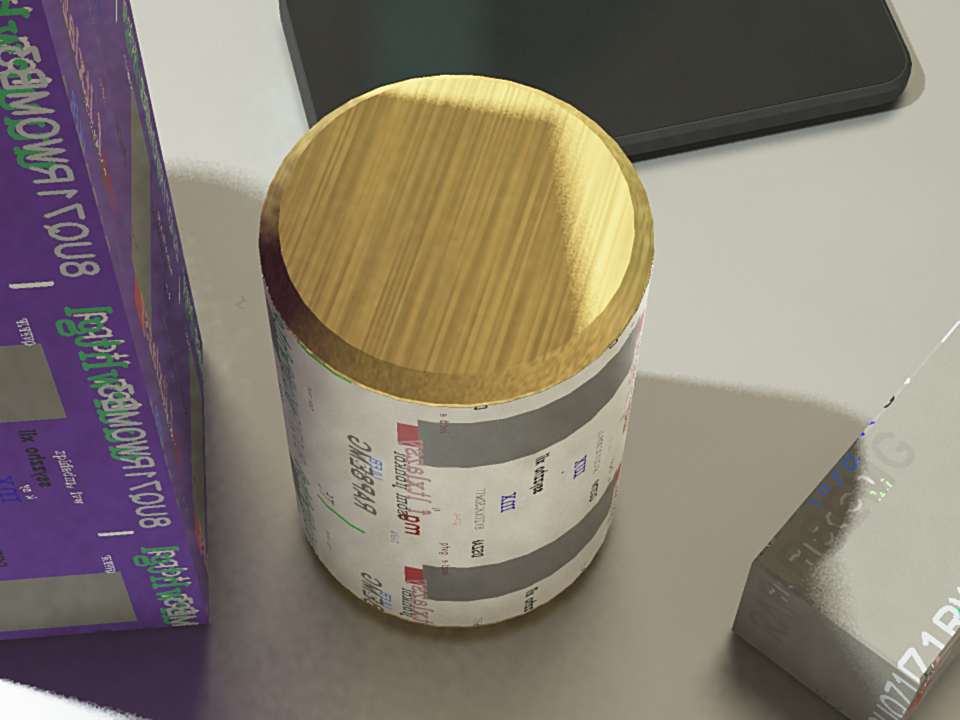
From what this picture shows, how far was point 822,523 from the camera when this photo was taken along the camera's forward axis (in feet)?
1.386

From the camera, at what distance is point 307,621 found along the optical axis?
1.479 feet

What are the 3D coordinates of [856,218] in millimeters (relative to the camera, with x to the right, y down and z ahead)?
(95, -36, 507)

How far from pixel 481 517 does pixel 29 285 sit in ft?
0.367

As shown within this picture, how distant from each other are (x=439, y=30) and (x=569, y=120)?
0.490 feet

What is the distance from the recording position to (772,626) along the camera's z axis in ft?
1.423

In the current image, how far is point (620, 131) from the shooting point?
0.510 metres

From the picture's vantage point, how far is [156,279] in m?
0.389

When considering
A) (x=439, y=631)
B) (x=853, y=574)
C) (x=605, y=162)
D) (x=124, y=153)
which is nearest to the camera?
(x=124, y=153)

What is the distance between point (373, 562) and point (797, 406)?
11.6 cm

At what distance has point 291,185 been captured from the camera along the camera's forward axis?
377 mm

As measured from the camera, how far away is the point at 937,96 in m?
0.527

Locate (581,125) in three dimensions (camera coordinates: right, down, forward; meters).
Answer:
(0.019, -0.045, 0.384)

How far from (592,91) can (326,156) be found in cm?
15.1

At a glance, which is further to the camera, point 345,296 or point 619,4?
point 619,4

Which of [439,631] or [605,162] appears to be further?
[439,631]

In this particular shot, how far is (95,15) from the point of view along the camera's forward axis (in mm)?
324
